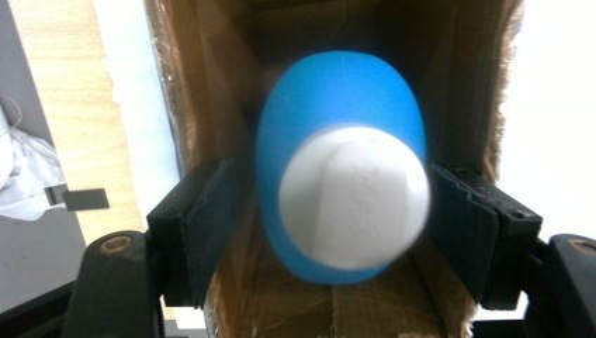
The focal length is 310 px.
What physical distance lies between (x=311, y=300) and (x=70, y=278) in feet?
4.530

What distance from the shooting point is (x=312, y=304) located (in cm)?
14.3

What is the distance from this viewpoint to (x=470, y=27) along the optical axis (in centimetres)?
9.9

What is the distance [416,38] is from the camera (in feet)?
0.487

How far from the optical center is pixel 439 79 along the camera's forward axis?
0.124 metres

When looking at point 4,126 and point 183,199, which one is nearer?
point 183,199

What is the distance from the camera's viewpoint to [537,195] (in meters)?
0.260

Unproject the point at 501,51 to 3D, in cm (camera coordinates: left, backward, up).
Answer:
(-5.6, -8.4, 3.3)

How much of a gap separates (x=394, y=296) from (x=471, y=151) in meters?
0.082

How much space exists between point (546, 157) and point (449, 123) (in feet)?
0.682

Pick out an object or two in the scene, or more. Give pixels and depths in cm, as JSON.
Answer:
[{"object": "brown box walls", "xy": [204, 90], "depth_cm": 11.1}]

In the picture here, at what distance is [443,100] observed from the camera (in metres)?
0.120

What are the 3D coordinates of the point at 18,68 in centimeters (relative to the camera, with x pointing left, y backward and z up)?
(87.0, -94.4, 31.4)

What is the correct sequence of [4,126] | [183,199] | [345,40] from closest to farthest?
[183,199], [345,40], [4,126]

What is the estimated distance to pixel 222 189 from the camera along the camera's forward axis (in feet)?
0.277

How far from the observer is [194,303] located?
7.1cm

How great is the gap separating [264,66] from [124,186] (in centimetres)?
18.7

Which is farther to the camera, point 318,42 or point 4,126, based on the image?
point 4,126
